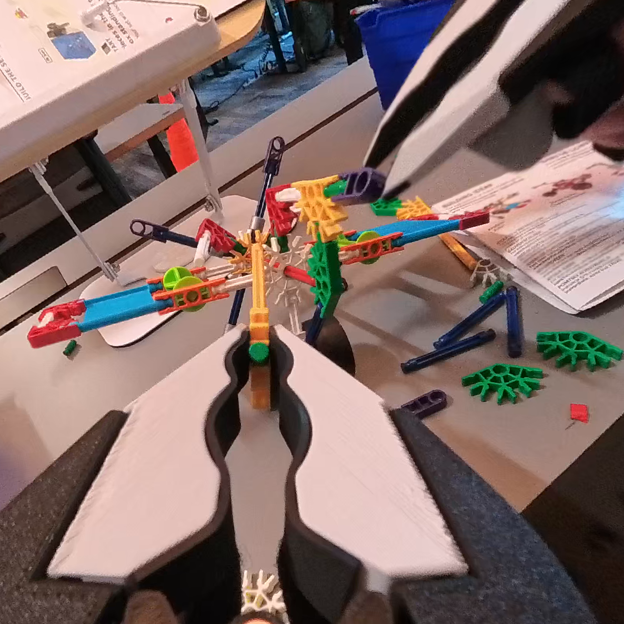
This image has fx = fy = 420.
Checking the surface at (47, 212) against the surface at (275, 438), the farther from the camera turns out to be the surface at (47, 212).
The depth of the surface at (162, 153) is 2022 millimeters.
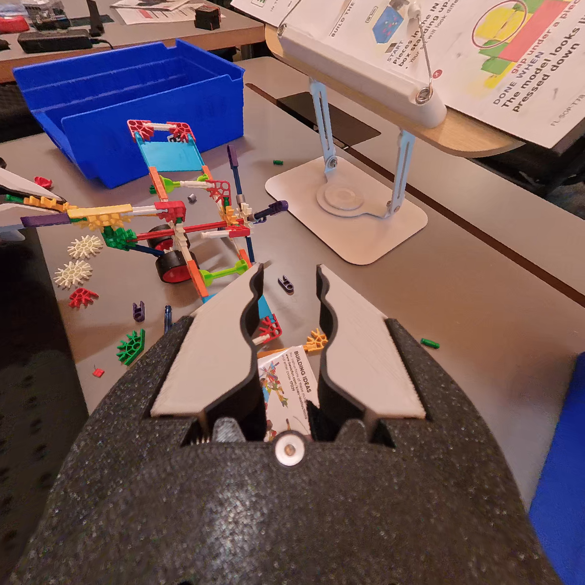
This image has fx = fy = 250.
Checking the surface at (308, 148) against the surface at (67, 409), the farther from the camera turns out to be the surface at (308, 148).
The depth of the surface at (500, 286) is 309 millimeters.
